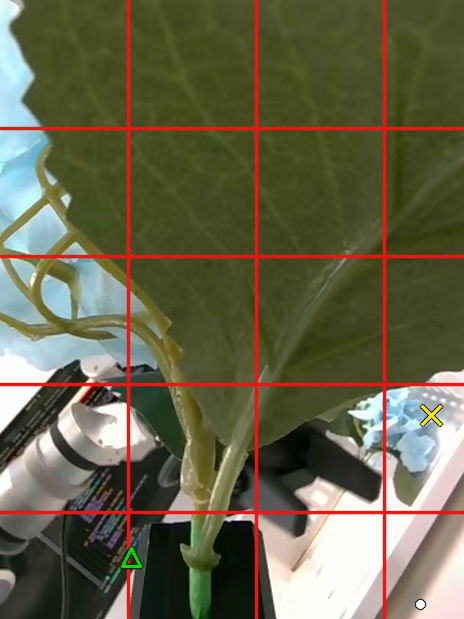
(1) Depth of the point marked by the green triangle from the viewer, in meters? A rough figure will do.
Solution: 1.82m
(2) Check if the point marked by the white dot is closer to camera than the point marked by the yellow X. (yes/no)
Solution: yes
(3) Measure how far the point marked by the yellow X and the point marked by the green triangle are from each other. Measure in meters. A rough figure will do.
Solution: 1.46m
